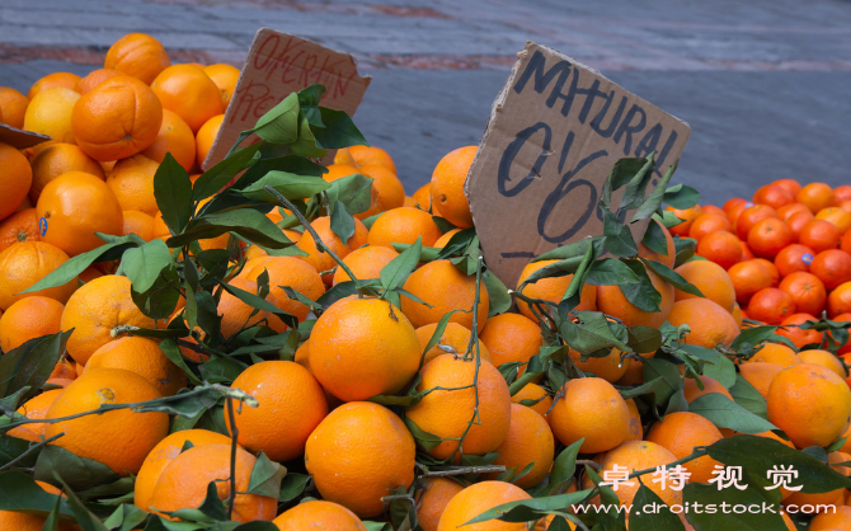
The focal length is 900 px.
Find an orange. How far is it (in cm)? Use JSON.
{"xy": [205, 471], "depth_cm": 57.0}
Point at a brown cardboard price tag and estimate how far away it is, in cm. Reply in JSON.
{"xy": [556, 156], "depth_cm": 87.0}
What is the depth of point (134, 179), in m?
1.041
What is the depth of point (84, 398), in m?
0.636
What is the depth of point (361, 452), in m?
0.609
